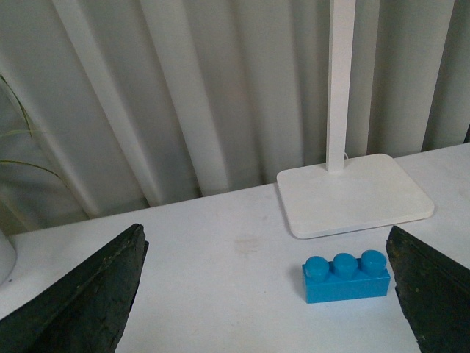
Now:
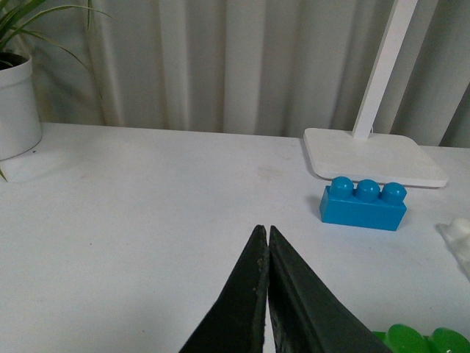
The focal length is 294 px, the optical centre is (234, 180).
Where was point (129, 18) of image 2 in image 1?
[68, 114]
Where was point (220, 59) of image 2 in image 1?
[172, 124]
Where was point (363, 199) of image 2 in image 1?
[342, 277]
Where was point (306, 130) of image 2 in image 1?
[278, 175]
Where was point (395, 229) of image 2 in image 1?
[385, 294]
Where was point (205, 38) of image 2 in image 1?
[151, 110]
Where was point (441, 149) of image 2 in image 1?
[424, 156]
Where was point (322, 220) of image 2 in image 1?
[307, 301]
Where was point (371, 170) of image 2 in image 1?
[351, 217]
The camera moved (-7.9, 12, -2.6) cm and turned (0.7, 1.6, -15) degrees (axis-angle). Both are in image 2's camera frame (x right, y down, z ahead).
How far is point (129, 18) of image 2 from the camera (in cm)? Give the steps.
Match in image 1: (68, 114)
Lens distortion: small
Corrected for the turn = (68, 114) rotated by (-0.7, -1.6, 15) degrees = (80, 75)
Disparity in y = 75 − 18 = 57 px
Pixels from centre = 75 − 180 = -105 px
Depth = (focal length × move down − pixels from centre × move ahead) ÷ disparity = (294 × 12 − (-105) × (-2.6)) ÷ 57 = (3528 − 273) ÷ 57 = 3255 ÷ 57 = 57.1 cm
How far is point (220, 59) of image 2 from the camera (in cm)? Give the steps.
Match in image 1: (172, 124)
Lens distortion: small
Corrected for the turn = (172, 124) rotated by (-0.7, -1.6, 15) degrees = (180, 112)
Disparity in y = 112 − 59 = 53 px
Pixels from centre = 112 − 180 = -68 px
Depth = (focal length × move down − pixels from centre × move ahead) ÷ disparity = (294 × 12 − (-68) × (-2.6)) ÷ 53 = (3528 − 176.8) ÷ 53 = 3351.2 ÷ 53 = 63.2 cm
